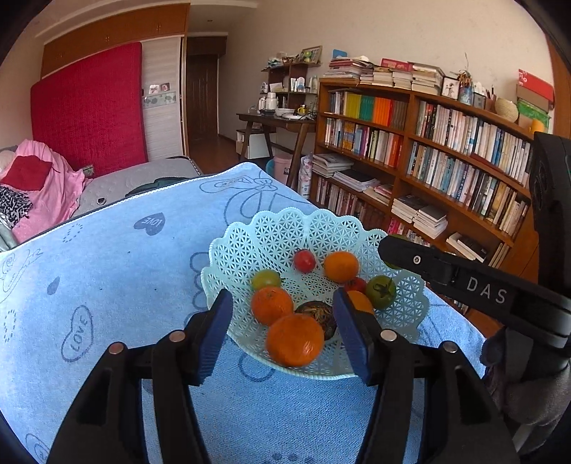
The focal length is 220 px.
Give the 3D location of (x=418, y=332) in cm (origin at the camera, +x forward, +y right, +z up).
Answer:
(13.8, 10.5, -7.8)

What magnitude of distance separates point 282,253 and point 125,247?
251 millimetres

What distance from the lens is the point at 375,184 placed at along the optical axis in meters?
1.527

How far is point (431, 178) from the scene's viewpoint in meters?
1.053

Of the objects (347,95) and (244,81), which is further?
(244,81)

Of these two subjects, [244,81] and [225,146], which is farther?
[225,146]

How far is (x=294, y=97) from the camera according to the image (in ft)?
6.505

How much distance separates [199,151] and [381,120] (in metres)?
3.339

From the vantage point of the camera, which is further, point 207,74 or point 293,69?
point 207,74

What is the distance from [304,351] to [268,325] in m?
0.063

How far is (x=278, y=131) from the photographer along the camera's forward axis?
8.761ft

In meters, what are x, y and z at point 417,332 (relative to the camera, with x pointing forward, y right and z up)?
(0.139, 0.105, -0.079)

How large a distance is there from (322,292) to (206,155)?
3662mm

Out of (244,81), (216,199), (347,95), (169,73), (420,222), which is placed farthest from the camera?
(244,81)

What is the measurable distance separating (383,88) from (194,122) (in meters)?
4.780

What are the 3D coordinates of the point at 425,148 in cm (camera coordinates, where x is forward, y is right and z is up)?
(102.8, 80.8, 48.5)

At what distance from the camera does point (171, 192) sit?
0.446m

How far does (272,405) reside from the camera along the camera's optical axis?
0.140 metres

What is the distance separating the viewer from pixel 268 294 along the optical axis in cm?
19.1

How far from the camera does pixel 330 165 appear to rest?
1640mm

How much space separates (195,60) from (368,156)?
4982mm

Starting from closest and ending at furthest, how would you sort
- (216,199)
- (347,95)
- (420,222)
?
1. (216,199)
2. (420,222)
3. (347,95)

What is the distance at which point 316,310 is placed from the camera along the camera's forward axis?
0.612 feet
